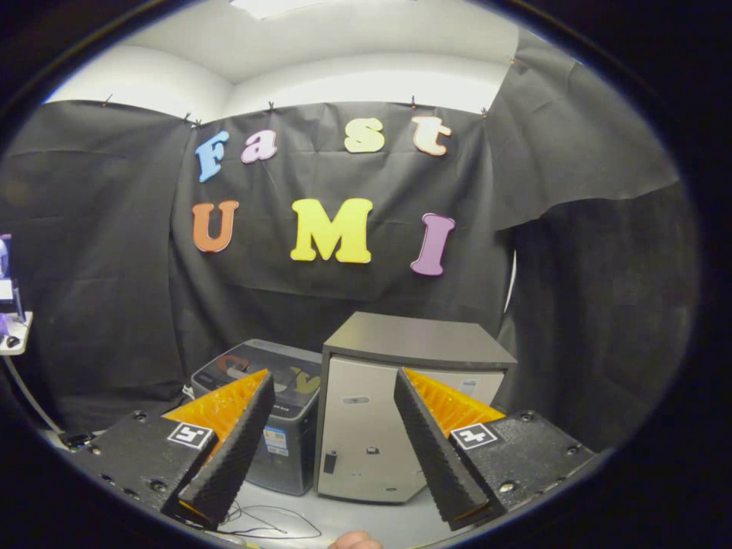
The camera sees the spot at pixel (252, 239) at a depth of 1097 mm.
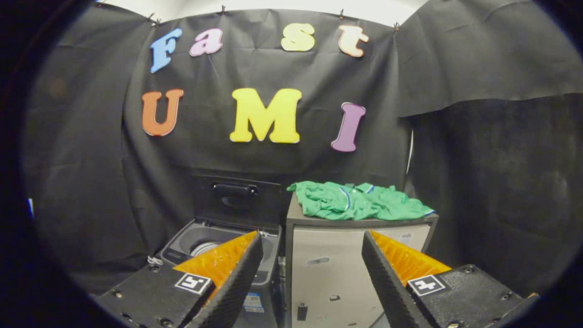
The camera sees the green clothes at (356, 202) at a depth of 487 mm.
